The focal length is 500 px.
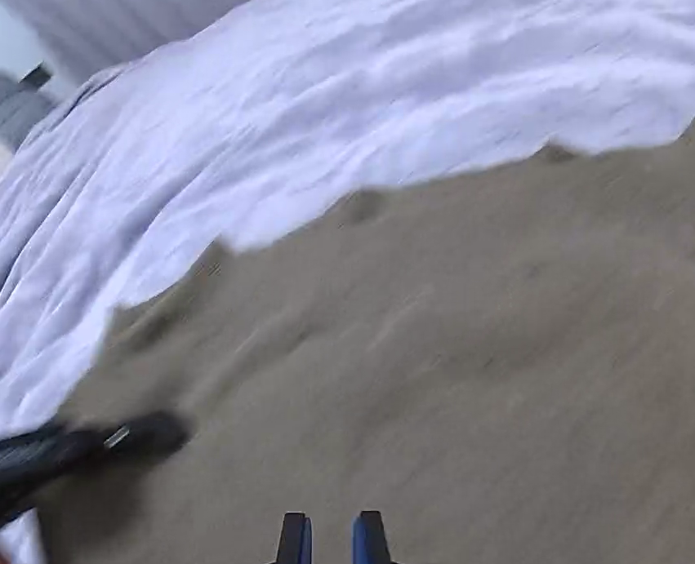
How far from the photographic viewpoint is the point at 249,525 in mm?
191

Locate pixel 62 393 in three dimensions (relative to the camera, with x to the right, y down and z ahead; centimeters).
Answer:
(-25.1, 8.6, 38.5)

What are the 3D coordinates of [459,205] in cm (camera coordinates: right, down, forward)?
(6.0, -4.4, 27.0)

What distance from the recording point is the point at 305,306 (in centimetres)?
27.4

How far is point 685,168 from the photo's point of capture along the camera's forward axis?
0.21 metres

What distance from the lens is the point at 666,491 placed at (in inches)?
5.10

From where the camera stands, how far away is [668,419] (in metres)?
0.14

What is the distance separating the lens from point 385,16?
0.52m

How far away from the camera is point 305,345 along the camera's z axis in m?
0.25

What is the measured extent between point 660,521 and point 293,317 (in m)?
0.20

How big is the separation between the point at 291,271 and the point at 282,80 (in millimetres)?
347

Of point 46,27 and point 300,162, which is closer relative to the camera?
point 300,162

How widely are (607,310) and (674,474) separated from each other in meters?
0.07

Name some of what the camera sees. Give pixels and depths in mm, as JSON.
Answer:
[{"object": "sweater", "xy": [583, 416], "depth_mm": 162}]

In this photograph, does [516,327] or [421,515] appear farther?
[516,327]

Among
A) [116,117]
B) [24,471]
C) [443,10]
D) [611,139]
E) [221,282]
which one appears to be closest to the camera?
[24,471]

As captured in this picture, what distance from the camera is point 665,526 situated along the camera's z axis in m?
0.12

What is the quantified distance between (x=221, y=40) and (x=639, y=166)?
105.7cm
